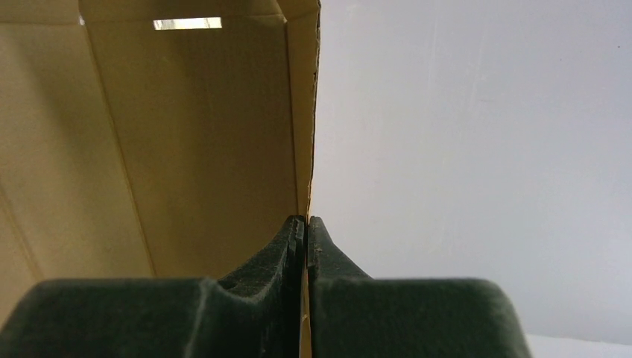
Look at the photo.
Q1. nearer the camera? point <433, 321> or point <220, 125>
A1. Point <433, 321> is the nearer one.

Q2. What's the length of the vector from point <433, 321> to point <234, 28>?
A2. About 16.1 centimetres apart.

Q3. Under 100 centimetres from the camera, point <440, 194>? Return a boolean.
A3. true

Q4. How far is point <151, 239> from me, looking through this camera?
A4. The camera is 20.2 centimetres from point <151, 239>.

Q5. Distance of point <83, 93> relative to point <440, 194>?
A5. The distance is about 54.5 centimetres.

